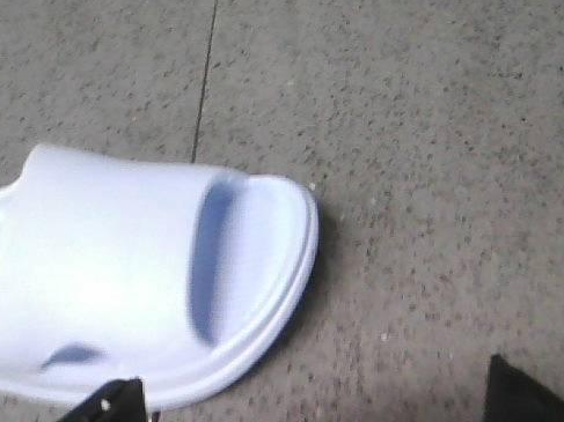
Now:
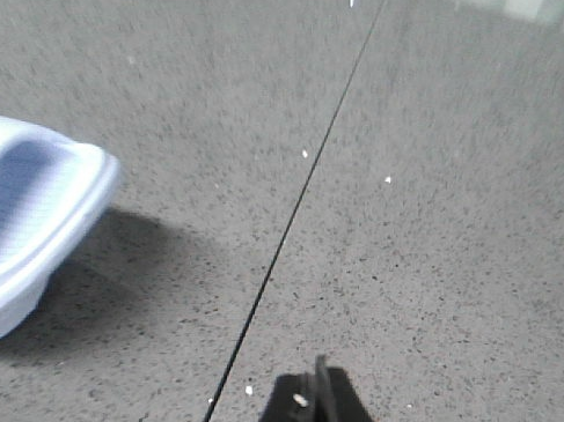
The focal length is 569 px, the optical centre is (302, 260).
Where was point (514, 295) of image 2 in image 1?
[471, 157]
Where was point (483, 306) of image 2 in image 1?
[438, 185]
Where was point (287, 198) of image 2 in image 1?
[177, 155]
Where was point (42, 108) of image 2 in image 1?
out of view
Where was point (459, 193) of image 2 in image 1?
[371, 68]
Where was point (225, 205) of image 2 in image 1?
hidden
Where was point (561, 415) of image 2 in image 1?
out of view
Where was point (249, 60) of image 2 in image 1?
[93, 22]
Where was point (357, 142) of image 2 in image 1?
[238, 61]
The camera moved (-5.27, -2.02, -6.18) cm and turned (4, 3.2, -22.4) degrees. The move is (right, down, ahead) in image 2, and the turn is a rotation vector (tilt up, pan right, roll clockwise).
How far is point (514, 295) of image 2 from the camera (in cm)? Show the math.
Match in image 1: (471, 157)
Lens distortion: small
With the camera's turn undone = (471, 157) rotated by (-4, -3.2, 22.4) degrees = (455, 262)
Shift in x = 455 - 514 = -59 px
Pixels from centre = 455 - 302 = 153 px
Depth = (focal length * move right - pixels from centre * move ahead) / shift = (569 * (-5.27) - 153 * (-6.18)) / (-59) = (-2998.63 - (-945.54)) / (-59) = -2053.09 / (-59) = 34.8 cm
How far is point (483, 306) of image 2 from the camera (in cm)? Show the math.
Match in image 1: (438, 185)
Lens distortion: small
With the camera's turn undone = (438, 185) rotated by (-4, -3.2, 22.4) degrees = (415, 275)
Shift in x = 415 - 483 = -68 px
Pixels from centre = 415 - 302 = 113 px
Depth = (focal length * move right - pixels from centre * move ahead) / shift = (569 * (-5.27) - 113 * (-6.18)) / (-68) = (-2998.63 - (-698.34)) / (-68) = -2300.29 / (-68) = 33.8 cm
